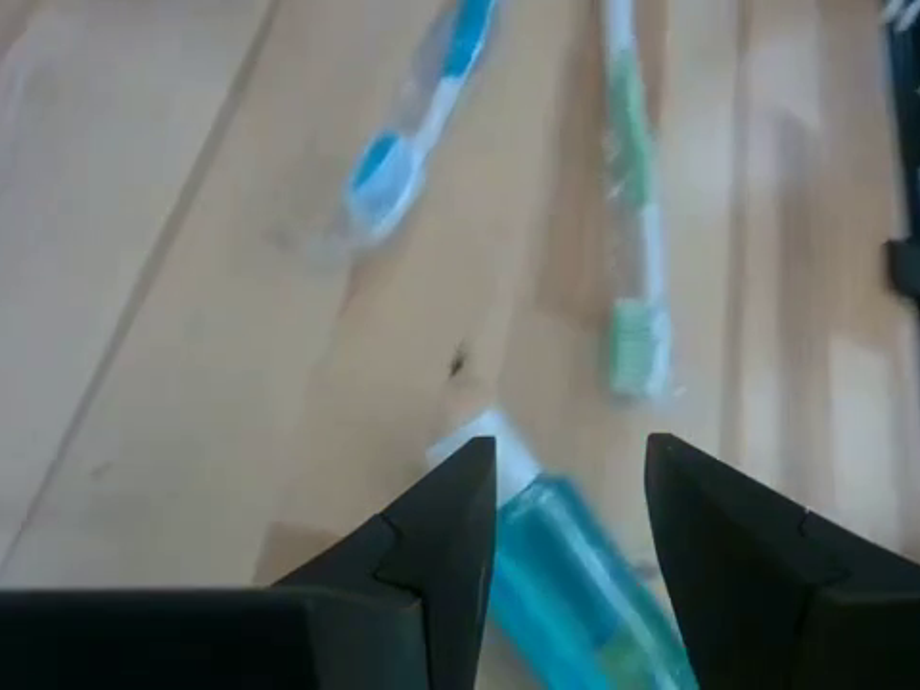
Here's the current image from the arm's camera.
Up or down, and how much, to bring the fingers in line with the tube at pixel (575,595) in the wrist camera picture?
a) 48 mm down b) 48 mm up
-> a) 48 mm down
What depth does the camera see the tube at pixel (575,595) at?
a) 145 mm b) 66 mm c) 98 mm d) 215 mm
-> a) 145 mm
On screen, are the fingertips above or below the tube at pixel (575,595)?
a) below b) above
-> b) above
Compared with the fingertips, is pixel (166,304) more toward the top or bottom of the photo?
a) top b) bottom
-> a) top
